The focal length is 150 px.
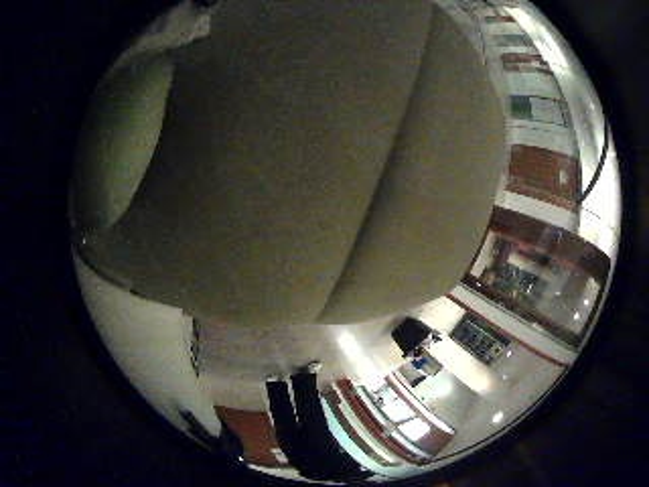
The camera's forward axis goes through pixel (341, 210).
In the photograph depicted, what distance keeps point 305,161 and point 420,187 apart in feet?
0.45

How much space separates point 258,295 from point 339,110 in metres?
0.17

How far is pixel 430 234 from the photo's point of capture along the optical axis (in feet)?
0.70

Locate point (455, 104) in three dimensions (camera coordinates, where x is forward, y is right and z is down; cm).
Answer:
(16.9, 17.0, -15.6)

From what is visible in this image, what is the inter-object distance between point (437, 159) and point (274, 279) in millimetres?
227

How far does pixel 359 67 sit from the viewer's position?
0.10 metres

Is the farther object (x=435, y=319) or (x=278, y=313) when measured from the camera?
(x=435, y=319)

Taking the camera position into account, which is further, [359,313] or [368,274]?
[359,313]

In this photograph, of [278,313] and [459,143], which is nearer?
[278,313]

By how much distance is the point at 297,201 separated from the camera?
0.11 m

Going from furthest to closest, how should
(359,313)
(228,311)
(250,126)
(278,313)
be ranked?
1. (359,313)
2. (278,313)
3. (228,311)
4. (250,126)

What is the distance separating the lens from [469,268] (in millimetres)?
1024

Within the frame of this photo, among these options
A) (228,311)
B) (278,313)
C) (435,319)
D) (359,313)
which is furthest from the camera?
(435,319)

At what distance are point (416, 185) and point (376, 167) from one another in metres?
0.06

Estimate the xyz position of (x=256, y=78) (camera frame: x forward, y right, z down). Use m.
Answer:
(0.072, -0.059, -0.086)

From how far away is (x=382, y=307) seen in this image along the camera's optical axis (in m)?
0.22

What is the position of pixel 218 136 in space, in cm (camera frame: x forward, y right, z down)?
(7.4, -8.1, -4.5)

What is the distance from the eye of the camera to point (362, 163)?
0.13 metres

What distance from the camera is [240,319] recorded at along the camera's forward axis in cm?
11.5

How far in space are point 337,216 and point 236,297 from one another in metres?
0.12

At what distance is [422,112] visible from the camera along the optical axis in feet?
0.47

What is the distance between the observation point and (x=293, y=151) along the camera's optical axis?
10.0 centimetres

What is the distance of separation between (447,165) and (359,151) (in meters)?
0.15
